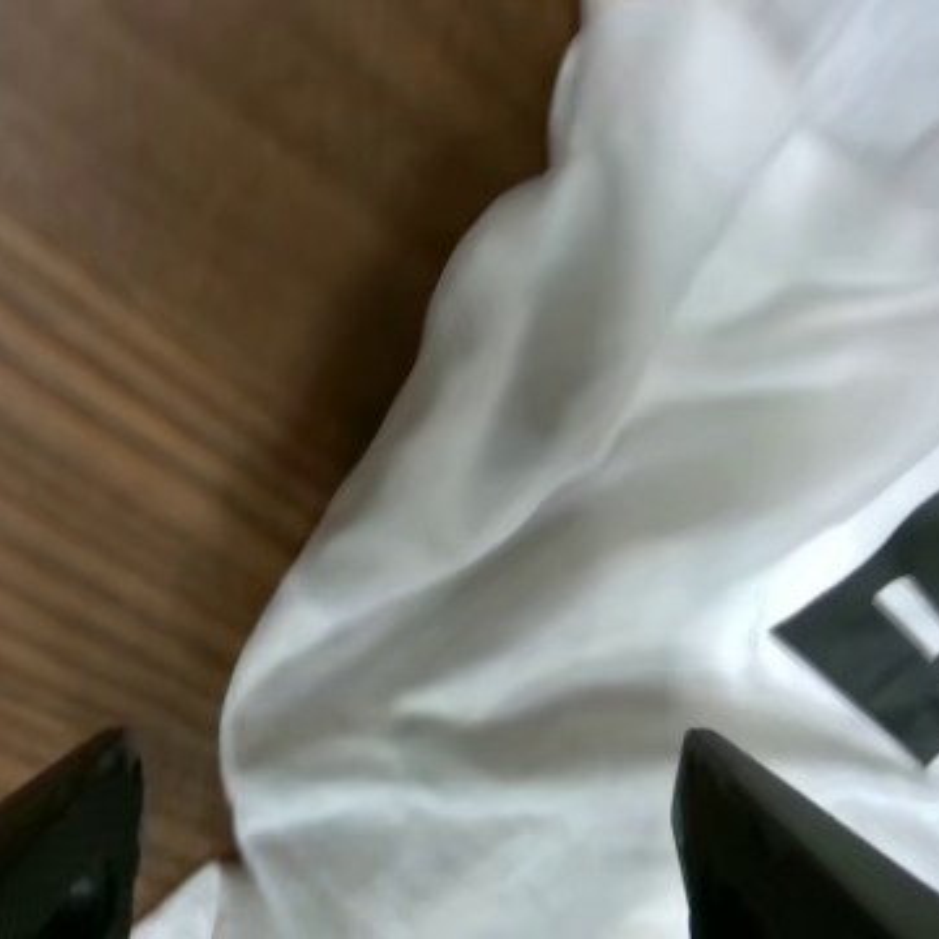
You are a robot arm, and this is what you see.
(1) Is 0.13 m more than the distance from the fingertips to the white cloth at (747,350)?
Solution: Yes.
